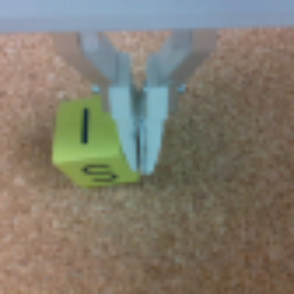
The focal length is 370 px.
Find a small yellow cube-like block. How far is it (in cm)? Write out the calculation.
Location: (85, 148)
Edges: (55, 150), (117, 138)
Apparent size = √((117 − 55)² + (150 − 138)²) = 63 px
Physical size ≈ 2.8 cm
Depth = focal length × physical size / apparent size = 370 × 2.8 / 63 = 16.4 cm
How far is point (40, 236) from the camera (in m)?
0.193
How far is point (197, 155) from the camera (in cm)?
20.8
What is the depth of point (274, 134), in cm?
21.1
